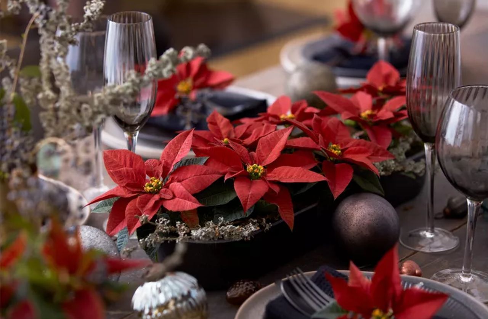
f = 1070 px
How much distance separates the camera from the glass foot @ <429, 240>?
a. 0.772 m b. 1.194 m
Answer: b.
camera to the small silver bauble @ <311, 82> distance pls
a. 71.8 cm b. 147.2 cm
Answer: b.
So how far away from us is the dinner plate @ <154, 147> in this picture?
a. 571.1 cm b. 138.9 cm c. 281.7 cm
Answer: b.
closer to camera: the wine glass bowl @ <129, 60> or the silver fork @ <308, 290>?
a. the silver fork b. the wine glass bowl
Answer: a.
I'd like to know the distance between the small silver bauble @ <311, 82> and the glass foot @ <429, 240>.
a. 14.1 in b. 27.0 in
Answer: a.
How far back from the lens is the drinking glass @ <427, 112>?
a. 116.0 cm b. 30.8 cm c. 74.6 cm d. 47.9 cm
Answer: a.
